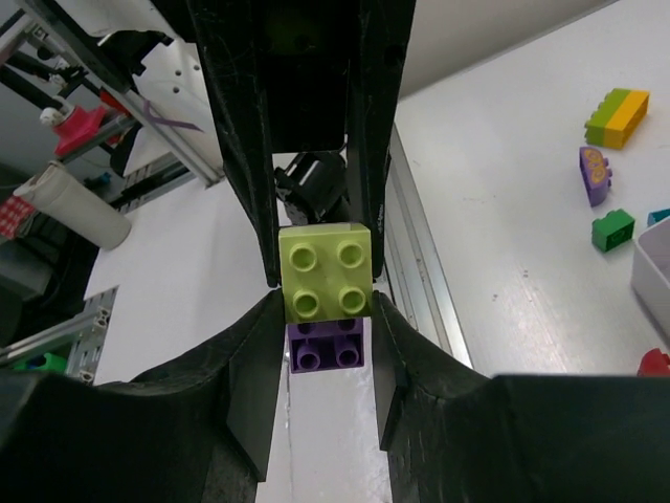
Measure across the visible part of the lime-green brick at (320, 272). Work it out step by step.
Actual size: about 3.1 cm
Edges: (282, 275), (371, 269)
Size in pixels = sqrt((371 - 282)^2 + (275 - 269)^2) = 89 px
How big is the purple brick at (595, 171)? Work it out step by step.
Actual size: about 6.2 cm
Edges: (588, 147), (604, 199)
Size in pixels = sqrt((604 - 588)^2 + (199 - 147)^2) = 54 px
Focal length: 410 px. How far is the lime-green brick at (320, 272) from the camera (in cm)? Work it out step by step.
Depth = focal length * actual size / size in pixels = 410 * 3.1 / 89 = 14.3 cm
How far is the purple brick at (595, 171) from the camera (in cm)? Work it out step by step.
Depth = focal length * actual size / size in pixels = 410 * 6.2 / 54 = 47.1 cm
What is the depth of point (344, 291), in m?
0.141
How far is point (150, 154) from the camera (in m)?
1.022
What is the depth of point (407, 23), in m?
0.146
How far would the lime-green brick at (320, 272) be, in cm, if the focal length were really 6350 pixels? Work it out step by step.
Depth = focal length * actual size / size in pixels = 6350 * 3.1 / 89 = 221.2 cm
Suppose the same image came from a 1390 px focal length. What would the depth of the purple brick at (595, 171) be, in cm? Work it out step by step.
Depth = focal length * actual size / size in pixels = 1390 * 6.2 / 54 = 159.6 cm
